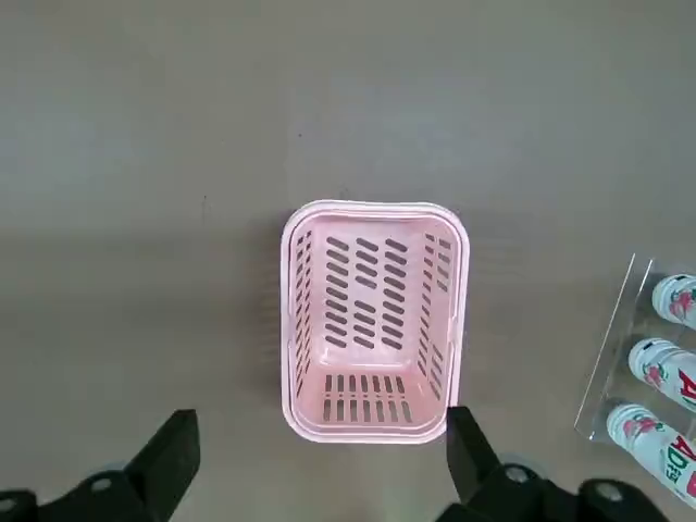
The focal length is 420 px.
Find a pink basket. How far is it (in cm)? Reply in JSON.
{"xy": [373, 272], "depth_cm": 60.3}
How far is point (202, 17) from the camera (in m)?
0.54
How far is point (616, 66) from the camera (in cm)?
55.8
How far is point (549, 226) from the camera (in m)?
0.60
